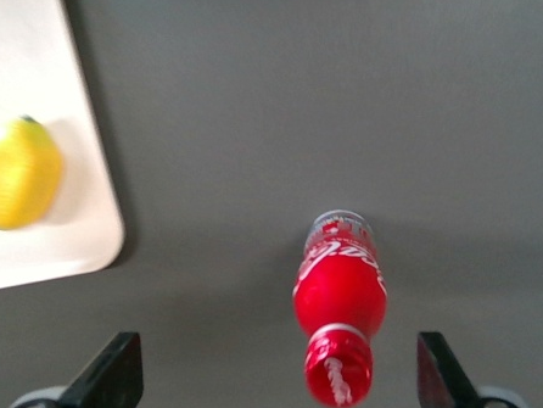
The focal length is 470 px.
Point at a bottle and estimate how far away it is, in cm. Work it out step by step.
Pixel: (340, 295)
Endpoints: (295, 309), (385, 309)
Apparent size = 385 − 295 = 90 px
Physical size ≈ 4.2 cm
Distance = focal length × physical size / apparent size = 470 × 4.2 / 90 = 21.9 cm
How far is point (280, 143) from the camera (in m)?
0.34
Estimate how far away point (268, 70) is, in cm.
33.5
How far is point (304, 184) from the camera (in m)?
0.35
